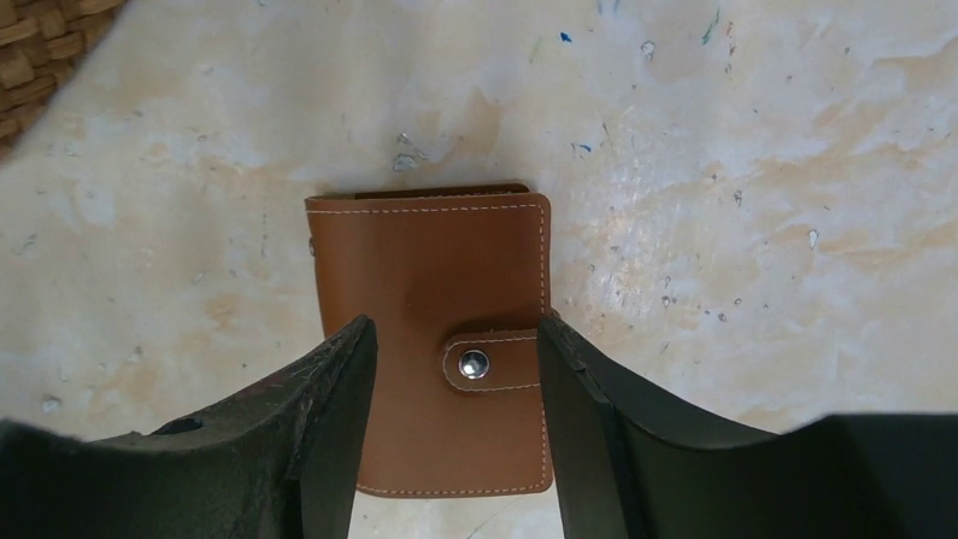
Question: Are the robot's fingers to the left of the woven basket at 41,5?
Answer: no

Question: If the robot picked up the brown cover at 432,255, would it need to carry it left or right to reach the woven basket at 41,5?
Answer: left

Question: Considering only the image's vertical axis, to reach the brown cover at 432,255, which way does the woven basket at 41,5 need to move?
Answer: down

